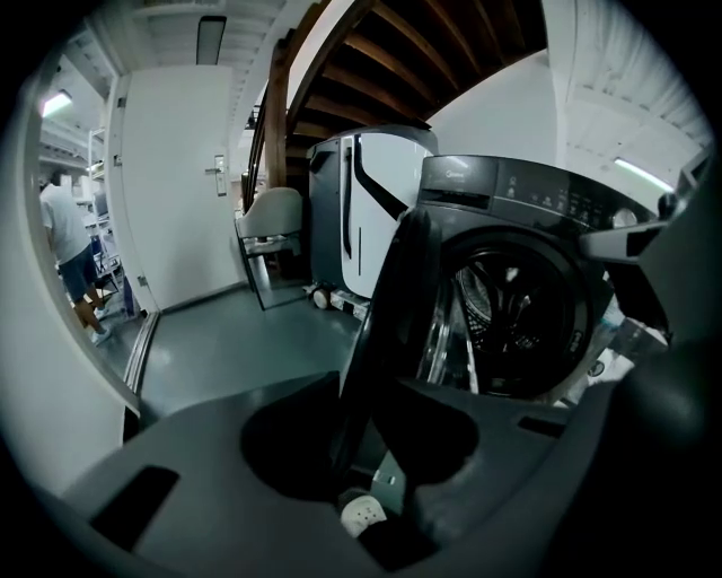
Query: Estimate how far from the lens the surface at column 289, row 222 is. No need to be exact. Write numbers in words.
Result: Thirty-eight inches
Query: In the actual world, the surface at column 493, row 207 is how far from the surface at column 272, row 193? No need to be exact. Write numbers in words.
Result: Thirty-eight inches
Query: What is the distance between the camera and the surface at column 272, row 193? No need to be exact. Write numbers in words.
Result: Thirty-one inches
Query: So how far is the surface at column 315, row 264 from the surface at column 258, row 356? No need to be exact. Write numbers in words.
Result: Twenty-five inches
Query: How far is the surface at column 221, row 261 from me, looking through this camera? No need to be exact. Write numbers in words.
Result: Forty-nine inches
